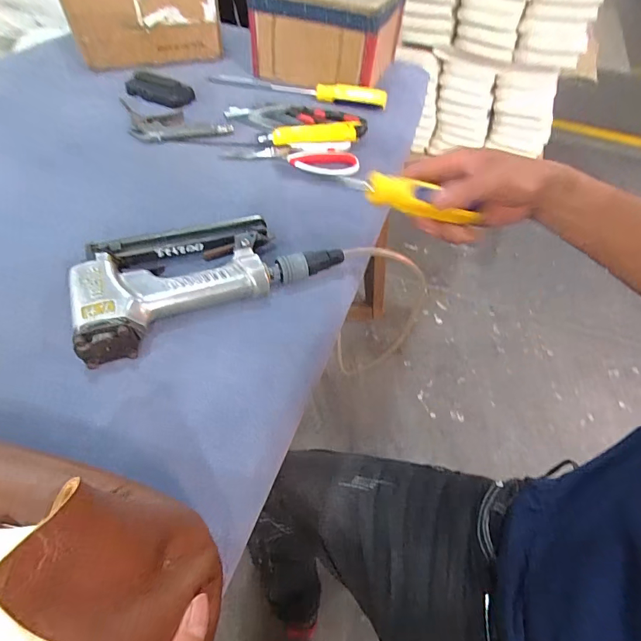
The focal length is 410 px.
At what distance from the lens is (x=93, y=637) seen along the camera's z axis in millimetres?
155

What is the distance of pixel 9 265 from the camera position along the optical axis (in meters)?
0.409

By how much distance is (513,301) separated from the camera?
144.3 cm

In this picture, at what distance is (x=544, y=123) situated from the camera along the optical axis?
1.581m

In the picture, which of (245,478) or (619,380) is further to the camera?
(619,380)

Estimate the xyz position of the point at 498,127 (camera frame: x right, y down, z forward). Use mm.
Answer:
(713, -771, 1641)

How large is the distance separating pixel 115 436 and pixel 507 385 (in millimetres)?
1188

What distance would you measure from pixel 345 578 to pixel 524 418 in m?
0.885

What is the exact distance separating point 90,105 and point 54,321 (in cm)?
44.0

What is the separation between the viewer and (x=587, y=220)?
1.223ft

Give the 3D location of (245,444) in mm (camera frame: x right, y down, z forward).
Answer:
(-58, 96, 317)

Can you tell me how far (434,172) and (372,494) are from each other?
1.227 feet

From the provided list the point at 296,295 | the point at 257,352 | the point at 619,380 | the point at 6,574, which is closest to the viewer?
the point at 6,574

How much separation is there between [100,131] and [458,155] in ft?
1.615

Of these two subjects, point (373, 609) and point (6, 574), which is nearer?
point (6, 574)

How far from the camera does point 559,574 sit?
13.86 inches

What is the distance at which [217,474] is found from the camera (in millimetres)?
300

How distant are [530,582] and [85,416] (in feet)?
1.361

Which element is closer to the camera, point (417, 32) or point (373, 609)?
point (373, 609)

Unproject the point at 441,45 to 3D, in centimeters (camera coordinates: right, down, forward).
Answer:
(42.6, -96.6, 144.0)

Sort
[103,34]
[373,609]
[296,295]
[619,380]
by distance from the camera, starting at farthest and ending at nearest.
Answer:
1. [619,380]
2. [103,34]
3. [373,609]
4. [296,295]

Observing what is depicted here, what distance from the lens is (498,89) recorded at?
59.45 inches

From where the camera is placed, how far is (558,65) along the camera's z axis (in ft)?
4.587
